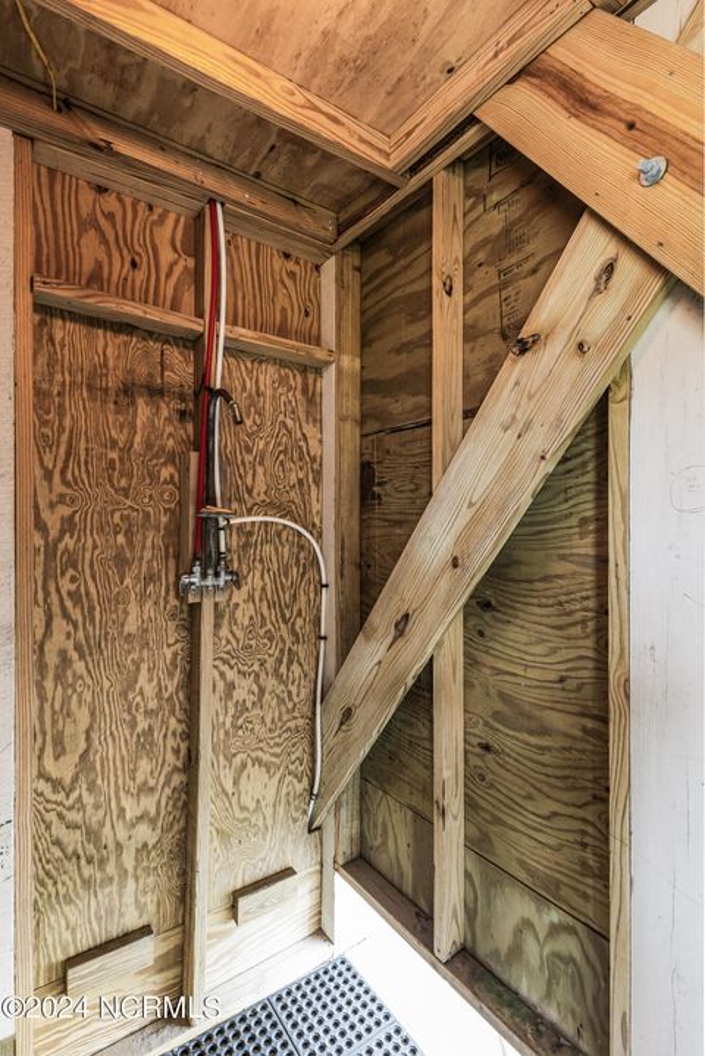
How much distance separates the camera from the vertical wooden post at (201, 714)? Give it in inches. 59.7
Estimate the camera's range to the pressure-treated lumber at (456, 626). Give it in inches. 55.5
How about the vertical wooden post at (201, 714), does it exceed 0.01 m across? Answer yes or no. yes
